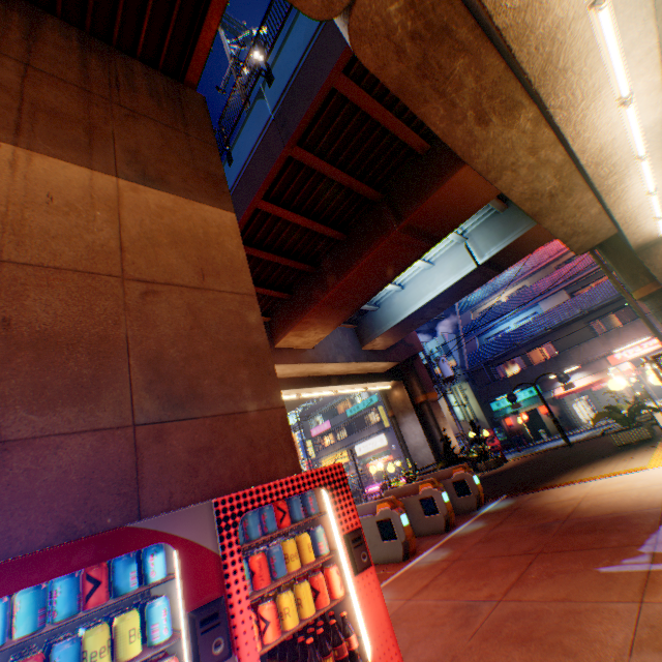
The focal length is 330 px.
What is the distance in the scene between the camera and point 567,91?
532 centimetres

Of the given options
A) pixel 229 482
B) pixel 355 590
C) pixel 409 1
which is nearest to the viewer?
pixel 355 590

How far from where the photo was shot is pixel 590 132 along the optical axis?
20.8 ft

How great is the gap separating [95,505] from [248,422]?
1.36m

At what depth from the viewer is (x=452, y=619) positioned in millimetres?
4051

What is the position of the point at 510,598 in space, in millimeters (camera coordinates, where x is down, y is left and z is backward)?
(3282, -2203, -4062)

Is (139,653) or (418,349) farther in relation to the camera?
(418,349)

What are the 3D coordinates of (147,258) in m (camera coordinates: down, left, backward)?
(-0.80, 2.02, -3.63)

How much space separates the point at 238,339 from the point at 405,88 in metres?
5.23

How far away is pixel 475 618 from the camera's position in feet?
12.8

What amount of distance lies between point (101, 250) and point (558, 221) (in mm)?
12003

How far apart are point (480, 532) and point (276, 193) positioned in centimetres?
981

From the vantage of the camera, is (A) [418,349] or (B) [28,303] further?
(A) [418,349]

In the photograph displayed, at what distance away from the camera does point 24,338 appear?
259 centimetres

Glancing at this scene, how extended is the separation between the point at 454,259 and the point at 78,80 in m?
12.9

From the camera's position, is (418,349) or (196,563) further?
(418,349)

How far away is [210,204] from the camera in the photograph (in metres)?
4.72

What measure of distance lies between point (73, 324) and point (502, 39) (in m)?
5.96

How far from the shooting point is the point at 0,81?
3.63 metres

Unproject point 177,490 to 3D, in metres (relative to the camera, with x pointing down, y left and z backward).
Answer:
(1.30, 1.25, -2.70)

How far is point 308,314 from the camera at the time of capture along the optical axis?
12.5 metres

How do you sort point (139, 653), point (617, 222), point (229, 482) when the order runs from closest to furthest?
point (139, 653) → point (229, 482) → point (617, 222)

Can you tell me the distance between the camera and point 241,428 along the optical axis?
10.8 feet
